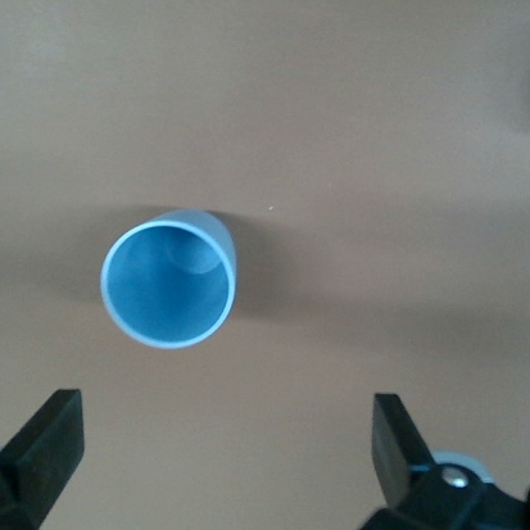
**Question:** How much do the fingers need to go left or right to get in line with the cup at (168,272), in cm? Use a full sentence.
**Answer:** Lining my fingers up with the cup at (168,272) takes a sideways move of 6.2 cm left.

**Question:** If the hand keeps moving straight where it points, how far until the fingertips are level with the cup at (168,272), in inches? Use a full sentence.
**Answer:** In the pointing direction, the distance still to close between the jaws and the cup at (168,272) is 8.8 in.

